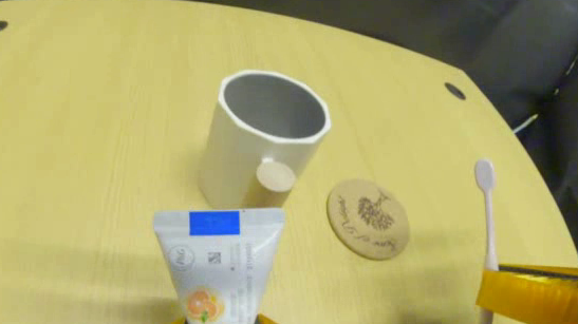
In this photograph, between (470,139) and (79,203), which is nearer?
(79,203)

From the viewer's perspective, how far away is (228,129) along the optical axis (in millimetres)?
218

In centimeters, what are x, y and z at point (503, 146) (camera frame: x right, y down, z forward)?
(45.4, -4.6, 60.5)

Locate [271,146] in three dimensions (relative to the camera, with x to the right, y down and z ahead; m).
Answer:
(-0.011, -0.011, 0.213)

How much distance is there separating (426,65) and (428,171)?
1.382 feet

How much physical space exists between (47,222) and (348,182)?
0.982 feet

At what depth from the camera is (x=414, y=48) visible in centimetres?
69.8

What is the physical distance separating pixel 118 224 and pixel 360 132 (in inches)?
12.66

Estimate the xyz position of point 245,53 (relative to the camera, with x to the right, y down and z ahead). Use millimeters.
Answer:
(-60, -190, 490)

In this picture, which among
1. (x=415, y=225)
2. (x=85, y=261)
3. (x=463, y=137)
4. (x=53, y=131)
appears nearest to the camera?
(x=85, y=261)

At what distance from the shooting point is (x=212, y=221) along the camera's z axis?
11.0 cm

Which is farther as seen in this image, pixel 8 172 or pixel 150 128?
pixel 150 128

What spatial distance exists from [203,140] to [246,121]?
0.220 ft

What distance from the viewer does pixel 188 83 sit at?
397 millimetres

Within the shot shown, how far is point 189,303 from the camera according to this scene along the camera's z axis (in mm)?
107

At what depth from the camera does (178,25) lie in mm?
499

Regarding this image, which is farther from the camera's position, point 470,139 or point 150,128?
point 470,139

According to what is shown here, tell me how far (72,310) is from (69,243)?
0.063 metres

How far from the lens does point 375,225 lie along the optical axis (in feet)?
1.105

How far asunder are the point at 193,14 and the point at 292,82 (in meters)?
0.401

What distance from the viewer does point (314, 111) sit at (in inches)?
10.40

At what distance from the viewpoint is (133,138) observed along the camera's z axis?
0.309m

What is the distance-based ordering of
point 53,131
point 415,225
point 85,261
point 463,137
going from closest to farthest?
point 85,261
point 53,131
point 415,225
point 463,137
